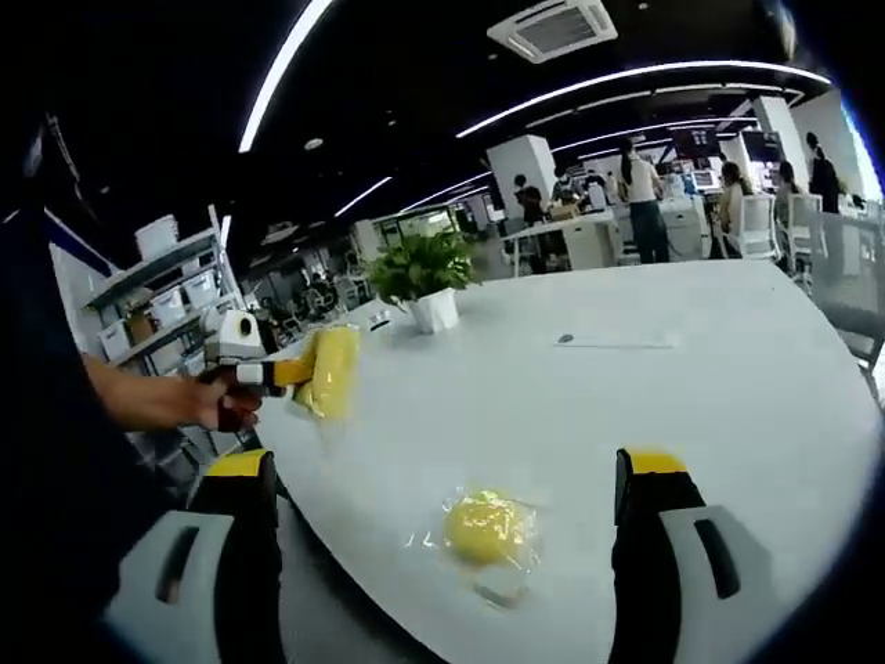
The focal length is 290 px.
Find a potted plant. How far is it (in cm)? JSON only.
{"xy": [419, 273], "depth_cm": 82.3}
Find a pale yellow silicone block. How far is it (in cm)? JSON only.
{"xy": [324, 394], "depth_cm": 24.0}
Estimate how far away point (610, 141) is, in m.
4.296
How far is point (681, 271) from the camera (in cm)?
74.7
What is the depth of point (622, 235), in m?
2.678
